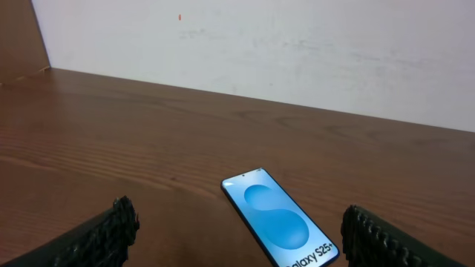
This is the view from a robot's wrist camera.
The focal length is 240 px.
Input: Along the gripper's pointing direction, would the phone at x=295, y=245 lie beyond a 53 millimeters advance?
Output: yes
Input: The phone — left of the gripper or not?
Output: no
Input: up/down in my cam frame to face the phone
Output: down
